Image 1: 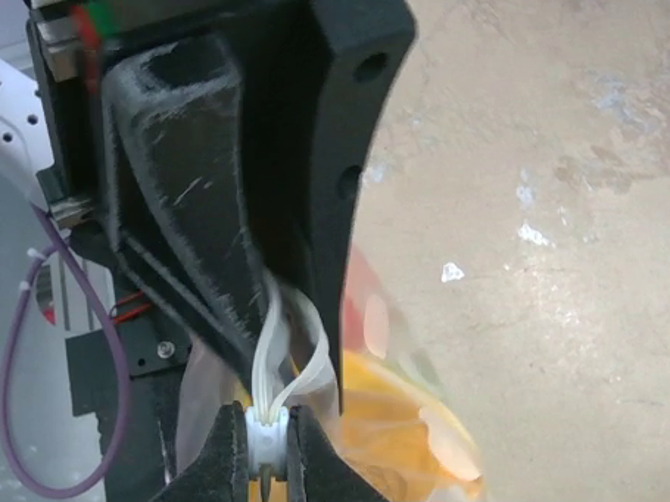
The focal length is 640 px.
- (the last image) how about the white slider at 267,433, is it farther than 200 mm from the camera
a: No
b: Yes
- a
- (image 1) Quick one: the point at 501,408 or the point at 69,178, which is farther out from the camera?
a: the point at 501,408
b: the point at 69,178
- a
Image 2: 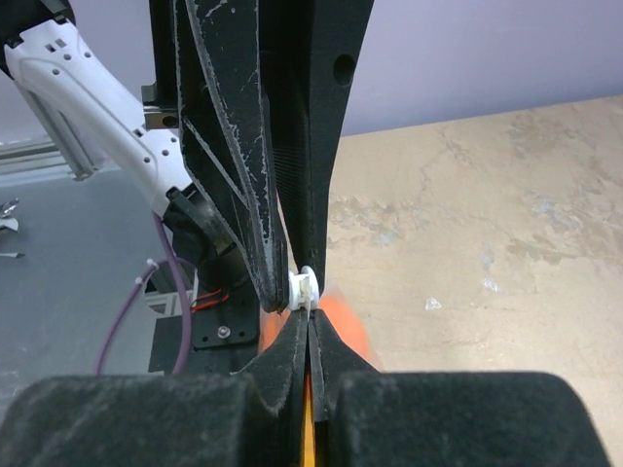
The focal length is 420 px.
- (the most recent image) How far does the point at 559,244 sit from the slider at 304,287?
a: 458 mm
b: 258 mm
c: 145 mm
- a
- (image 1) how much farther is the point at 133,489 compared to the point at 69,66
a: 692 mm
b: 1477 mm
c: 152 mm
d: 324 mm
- d
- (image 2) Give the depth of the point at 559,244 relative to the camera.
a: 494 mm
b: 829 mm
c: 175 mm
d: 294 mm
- a
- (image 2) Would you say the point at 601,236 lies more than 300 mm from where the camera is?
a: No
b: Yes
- b
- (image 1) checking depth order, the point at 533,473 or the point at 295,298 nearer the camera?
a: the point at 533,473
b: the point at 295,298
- b
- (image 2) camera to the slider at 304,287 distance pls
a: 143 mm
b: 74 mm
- a
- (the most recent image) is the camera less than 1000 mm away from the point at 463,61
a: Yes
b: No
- a
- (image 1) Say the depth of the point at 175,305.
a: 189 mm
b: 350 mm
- a
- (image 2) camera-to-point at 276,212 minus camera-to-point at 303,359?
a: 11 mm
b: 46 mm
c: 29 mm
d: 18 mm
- b
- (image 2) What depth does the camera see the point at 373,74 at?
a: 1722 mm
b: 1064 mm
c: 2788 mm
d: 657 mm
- d
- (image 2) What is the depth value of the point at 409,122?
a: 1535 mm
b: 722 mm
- b
